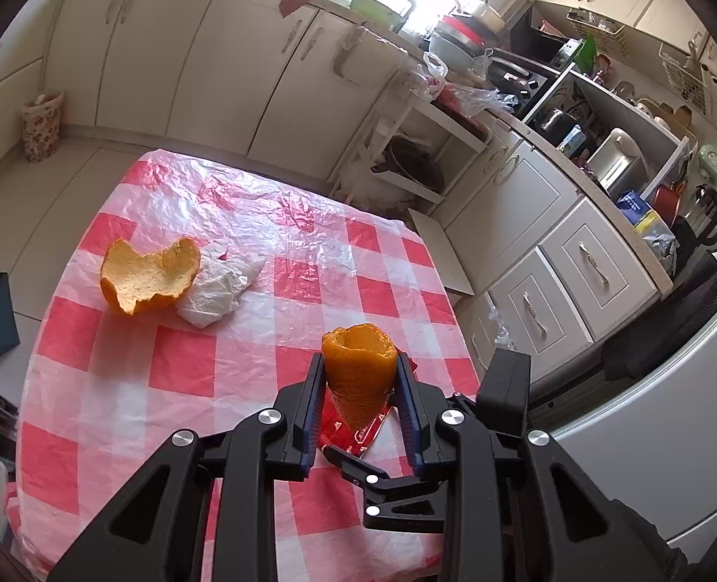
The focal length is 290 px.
Q: At which pixel can you see a wrapper, and how far away, in m?
A: (348, 416), 0.12 meters
Q: Give the depth of the crumpled white tissue relative to the camera. A rough figure will do.
A: 0.23 meters
Q: need distance the spot at (251, 363) to the spot at (232, 67)
A rough figure will do.
A: 1.03 meters
Q: How much distance separates the camera from the spot at (142, 132)? A rough figure will do.
A: 0.79 meters
